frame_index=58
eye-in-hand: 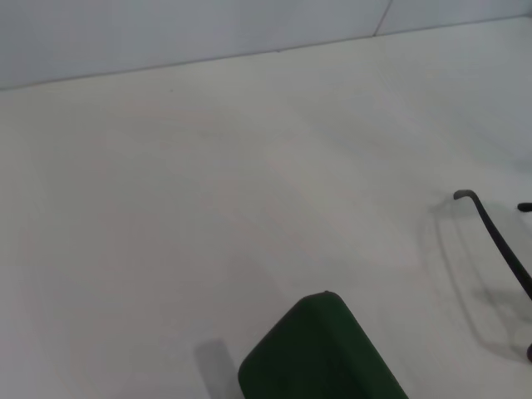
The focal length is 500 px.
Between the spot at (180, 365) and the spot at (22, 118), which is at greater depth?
spot at (22, 118)

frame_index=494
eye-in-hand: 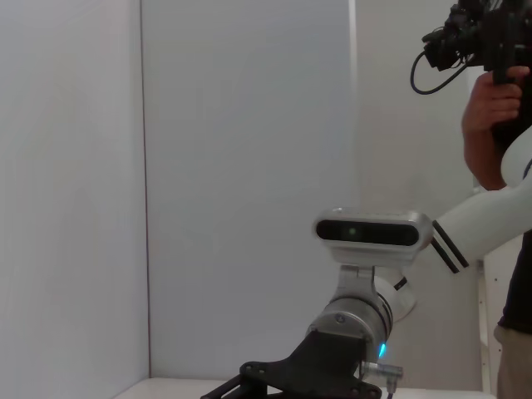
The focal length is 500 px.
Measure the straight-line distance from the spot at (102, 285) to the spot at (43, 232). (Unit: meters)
0.149

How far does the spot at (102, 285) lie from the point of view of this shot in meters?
0.749

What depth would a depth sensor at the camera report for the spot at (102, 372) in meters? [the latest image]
0.745

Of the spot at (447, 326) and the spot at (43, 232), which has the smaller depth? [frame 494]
spot at (43, 232)

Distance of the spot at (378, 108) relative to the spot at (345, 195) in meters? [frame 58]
0.128

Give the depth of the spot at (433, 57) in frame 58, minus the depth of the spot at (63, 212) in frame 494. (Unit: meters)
-0.089

